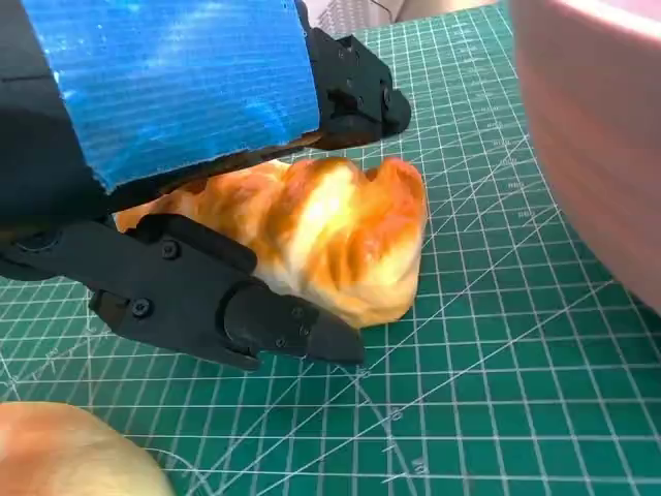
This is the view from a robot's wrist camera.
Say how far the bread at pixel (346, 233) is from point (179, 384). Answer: roughly 84 mm
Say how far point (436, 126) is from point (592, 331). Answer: roughly 136 mm
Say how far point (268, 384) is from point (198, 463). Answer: roughly 31 mm
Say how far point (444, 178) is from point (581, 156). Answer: roughly 117 mm
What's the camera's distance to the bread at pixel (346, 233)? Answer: Somewhere near 126 mm.
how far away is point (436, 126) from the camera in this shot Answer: About 224 mm.
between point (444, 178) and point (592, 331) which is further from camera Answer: Farther: point (444, 178)
